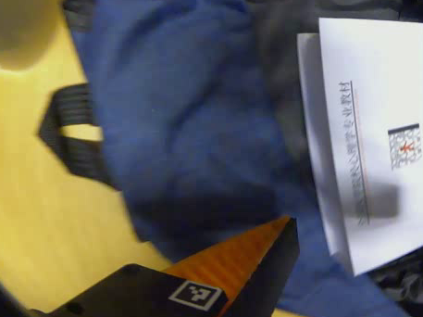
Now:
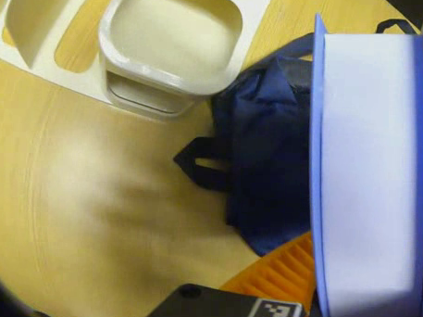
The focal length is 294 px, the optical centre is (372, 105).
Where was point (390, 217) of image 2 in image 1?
moved
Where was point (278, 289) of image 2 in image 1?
on the gripper
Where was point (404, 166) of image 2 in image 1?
moved
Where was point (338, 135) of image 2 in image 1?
moved
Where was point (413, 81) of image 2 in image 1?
moved
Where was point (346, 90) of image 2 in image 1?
moved
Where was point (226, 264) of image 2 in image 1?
hidden
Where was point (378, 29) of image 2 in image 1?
out of view
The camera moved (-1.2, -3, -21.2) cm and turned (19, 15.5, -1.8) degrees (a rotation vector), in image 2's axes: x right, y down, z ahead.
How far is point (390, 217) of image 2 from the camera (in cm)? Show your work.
Match in image 1: it moved, so can't triangulate
Estimated depth ~ 9.3 cm
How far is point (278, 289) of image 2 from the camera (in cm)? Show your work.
Match in image 1: it moves with the camera, so can't triangulate
Estimated depth ~ 8.0 cm
